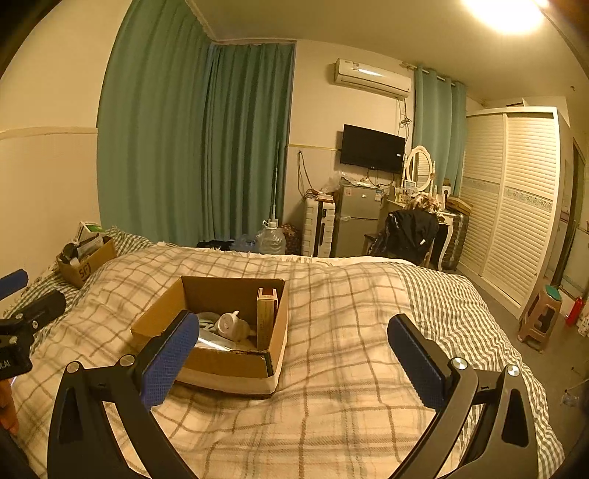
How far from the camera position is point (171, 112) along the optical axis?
54.39 inches

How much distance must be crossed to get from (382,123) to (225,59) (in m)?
1.96

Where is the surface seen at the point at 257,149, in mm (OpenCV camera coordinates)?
(-398, -1063, 2285)

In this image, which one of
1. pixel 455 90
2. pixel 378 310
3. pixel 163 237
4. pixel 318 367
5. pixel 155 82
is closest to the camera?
pixel 318 367

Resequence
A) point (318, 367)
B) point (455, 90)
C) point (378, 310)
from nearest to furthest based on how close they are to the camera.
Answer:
point (318, 367) < point (378, 310) < point (455, 90)

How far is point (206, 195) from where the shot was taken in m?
2.36

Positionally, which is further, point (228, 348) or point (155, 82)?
point (155, 82)

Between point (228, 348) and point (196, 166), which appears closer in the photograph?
point (228, 348)

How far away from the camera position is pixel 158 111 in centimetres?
118.8

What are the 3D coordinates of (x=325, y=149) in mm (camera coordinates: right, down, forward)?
(336, -1048, 2257)

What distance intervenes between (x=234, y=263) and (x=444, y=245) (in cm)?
238.5

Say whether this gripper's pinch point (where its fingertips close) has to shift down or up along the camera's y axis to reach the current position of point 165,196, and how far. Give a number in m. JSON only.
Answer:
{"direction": "up", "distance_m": 0.433}

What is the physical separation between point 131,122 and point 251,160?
146.7cm

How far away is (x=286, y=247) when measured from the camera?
7.536 ft

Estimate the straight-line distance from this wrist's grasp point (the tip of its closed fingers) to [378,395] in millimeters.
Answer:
202

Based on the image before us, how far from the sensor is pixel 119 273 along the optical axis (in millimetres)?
443

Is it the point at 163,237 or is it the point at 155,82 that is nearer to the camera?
the point at 155,82

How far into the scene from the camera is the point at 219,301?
1.412 ft

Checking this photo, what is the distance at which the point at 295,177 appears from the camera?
2377 millimetres

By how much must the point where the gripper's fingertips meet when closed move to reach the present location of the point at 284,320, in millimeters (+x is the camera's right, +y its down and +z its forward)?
(-16, 81, 225)

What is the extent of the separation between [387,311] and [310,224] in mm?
1723

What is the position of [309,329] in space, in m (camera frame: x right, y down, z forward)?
(0.030, 0.157, 0.414)

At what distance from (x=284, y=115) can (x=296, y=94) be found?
0.29 m

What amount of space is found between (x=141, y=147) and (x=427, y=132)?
2.85 m

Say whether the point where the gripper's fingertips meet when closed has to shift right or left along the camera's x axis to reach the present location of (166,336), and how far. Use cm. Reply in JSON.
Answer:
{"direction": "left", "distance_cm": 5.6}

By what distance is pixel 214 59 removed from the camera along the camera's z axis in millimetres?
1799

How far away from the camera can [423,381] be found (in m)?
0.07
